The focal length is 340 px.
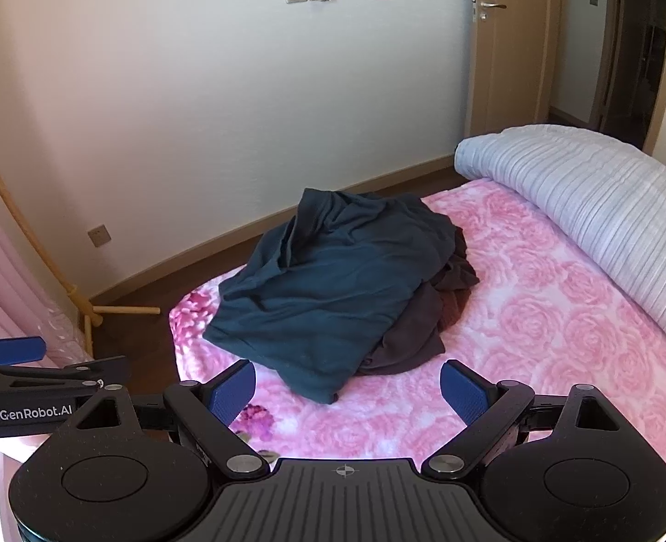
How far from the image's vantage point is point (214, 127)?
48.16 inches

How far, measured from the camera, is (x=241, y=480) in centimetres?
5.3

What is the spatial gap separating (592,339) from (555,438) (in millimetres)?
520

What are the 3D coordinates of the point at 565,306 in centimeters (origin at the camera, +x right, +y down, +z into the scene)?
(38.4, 5.5, 47.7)

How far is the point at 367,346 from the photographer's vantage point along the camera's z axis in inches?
17.13

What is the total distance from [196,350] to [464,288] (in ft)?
1.434

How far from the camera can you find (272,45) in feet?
3.666

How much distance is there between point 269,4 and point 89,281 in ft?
4.534

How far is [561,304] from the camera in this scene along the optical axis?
480mm

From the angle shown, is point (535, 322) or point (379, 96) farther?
point (379, 96)

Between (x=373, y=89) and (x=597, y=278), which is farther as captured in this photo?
(x=373, y=89)

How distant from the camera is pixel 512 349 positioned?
44.7 cm

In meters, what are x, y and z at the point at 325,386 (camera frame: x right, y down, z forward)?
(-0.010, 0.146, 0.423)

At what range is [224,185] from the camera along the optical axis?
54.51 inches

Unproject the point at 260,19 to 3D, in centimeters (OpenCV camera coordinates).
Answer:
(-27.2, -94.6, 103.2)

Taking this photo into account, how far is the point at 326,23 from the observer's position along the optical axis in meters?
1.142

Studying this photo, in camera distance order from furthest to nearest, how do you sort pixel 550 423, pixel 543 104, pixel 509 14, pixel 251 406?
pixel 543 104, pixel 509 14, pixel 251 406, pixel 550 423

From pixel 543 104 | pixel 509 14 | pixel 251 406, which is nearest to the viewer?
pixel 251 406

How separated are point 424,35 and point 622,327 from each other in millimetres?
1509

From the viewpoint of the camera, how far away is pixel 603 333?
0.426 metres

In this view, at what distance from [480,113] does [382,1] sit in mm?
783

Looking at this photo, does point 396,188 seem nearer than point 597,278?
No

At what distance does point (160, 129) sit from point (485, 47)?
153.9 cm
